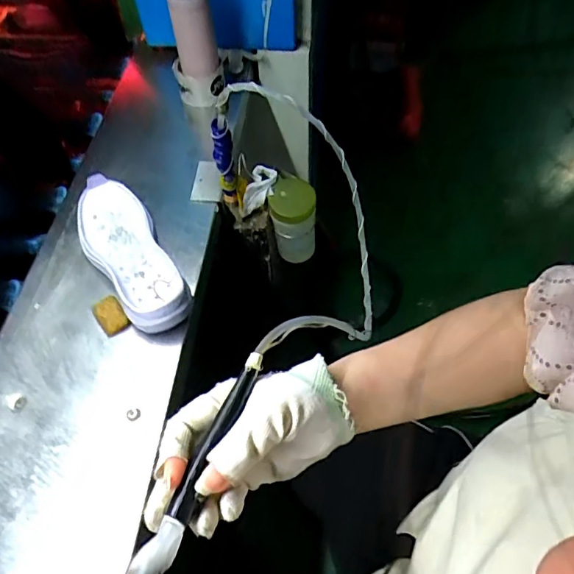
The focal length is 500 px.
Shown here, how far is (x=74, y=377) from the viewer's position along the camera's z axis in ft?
1.945

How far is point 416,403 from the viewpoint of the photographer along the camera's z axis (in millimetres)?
372

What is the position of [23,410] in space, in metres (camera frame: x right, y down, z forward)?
(-0.302, 0.142, 0.571)

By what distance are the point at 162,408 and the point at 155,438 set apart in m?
0.034

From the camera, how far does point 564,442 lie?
0.835 feet

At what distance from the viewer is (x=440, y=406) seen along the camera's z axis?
383 millimetres

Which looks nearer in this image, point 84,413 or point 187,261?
point 84,413

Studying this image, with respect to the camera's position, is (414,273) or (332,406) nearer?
(332,406)

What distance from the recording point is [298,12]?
1032 millimetres

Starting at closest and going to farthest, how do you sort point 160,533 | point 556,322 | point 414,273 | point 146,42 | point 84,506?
1. point 160,533
2. point 556,322
3. point 84,506
4. point 146,42
5. point 414,273

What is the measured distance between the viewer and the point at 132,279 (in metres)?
0.638

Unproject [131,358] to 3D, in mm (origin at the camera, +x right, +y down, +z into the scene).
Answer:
(-191, 87, 610)

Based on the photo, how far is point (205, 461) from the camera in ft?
0.949

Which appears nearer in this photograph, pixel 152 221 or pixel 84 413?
pixel 84 413

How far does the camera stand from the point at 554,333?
0.324 metres

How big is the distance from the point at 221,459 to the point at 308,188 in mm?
579

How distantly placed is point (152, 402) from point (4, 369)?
0.191m

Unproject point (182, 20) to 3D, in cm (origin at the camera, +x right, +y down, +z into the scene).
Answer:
(-16.1, -40.9, 76.5)

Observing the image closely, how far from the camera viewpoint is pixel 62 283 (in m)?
0.674

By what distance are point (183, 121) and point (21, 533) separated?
673mm

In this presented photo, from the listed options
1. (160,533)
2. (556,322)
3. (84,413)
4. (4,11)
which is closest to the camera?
(160,533)

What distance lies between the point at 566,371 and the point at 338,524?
1.304ft

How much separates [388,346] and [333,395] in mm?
75
